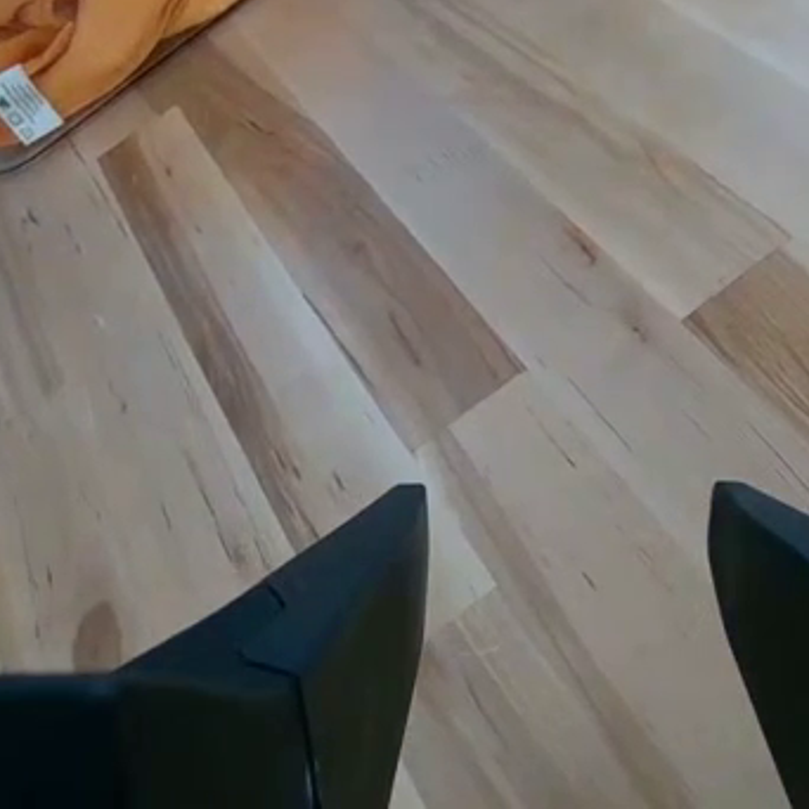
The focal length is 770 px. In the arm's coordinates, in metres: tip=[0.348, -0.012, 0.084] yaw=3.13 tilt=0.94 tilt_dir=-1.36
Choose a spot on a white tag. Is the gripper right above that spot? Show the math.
White tag: at (15, 100)
Spot straight below the gripper: (667, 656)
Error right in the image: about -0.259 m
Error up in the image: about 0.248 m
Image right, in the arm's axes = (cos(yaw), sin(yaw)) = (cos(3.13), sin(3.13)) = (-1.000, 0.012)
Image up, in the arm's axes = (-sin(yaw), cos(yaw)) = (-0.012, -1.000)
Move = error right * image right + error up * image up = -0.259 * (-1.000, 0.012) + 0.248 * (-0.012, -1.000) = (0.256, -0.251) m
Goal = tip + move = (0.348, -0.012) + (0.256, -0.251) = (0.604, -0.263) m
Length of the move = sqrt(0.256^2 + (-0.251)^2) = 0.359 m
Lined up (within 0.02 m)? 0.359 >= 0.02, so no
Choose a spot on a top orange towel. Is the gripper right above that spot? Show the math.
Top orange towel: at (57, 15)
Spot straight below the gripper: (667, 656)
Error right in the image: about -0.231 m
Error up in the image: about 0.276 m
Image right, in the arm's axes = (cos(yaw), sin(yaw)) = (cos(3.13), sin(3.13)) = (-1.000, 0.012)
Image up, in the arm's axes = (-sin(yaw), cos(yaw)) = (-0.012, -1.000)
Move = error right * image right + error up * image up = -0.231 * (-1.000, 0.012) + 0.276 * (-0.012, -1.000) = (0.228, -0.279) m
Goal = tip + move = (0.348, -0.012) + (0.228, -0.279) = (0.576, -0.291) m
Length of the move = sqrt(0.228^2 + (-0.279)^2) = 0.360 m
Lined up (within 0.02 m)? 0.360 >= 0.02, so no
